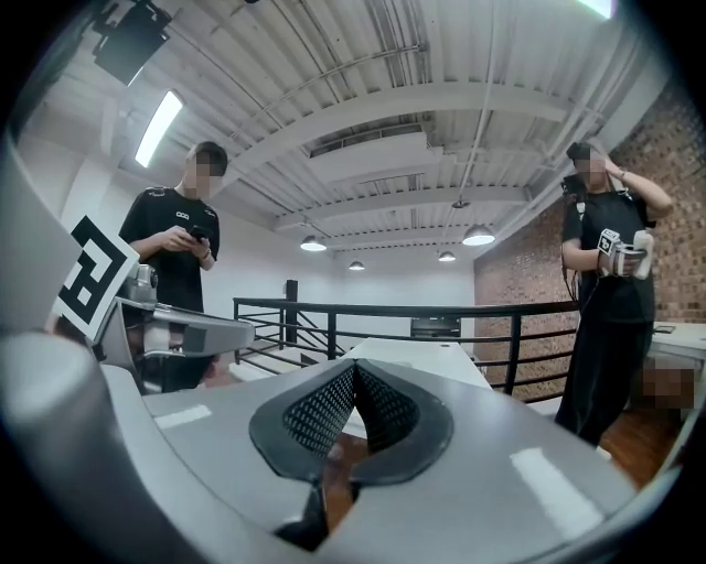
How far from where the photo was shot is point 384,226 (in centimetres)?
484.0

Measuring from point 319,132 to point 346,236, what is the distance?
4.245 m

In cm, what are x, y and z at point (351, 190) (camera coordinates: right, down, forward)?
(-5.1, -174.8, 304.6)

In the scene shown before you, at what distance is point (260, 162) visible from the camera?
5.809ft

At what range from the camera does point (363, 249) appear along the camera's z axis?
7.216m

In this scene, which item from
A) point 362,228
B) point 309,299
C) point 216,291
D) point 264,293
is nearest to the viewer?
point 216,291

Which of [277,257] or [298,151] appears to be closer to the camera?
[298,151]

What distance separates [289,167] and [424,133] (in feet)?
6.952

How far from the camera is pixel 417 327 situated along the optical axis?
658.8cm

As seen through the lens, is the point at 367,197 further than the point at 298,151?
Yes

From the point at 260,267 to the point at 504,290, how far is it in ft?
20.804

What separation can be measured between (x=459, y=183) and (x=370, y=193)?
1715 millimetres

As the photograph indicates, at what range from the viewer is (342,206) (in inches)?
134.26

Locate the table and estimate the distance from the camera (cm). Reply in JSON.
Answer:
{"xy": [426, 358], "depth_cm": 72.2}

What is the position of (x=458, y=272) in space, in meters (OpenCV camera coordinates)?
(4.023, -0.234, 5.805)

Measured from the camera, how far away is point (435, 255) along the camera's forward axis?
6.146m

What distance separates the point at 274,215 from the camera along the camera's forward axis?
409.4cm

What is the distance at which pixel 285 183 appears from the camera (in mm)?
2788
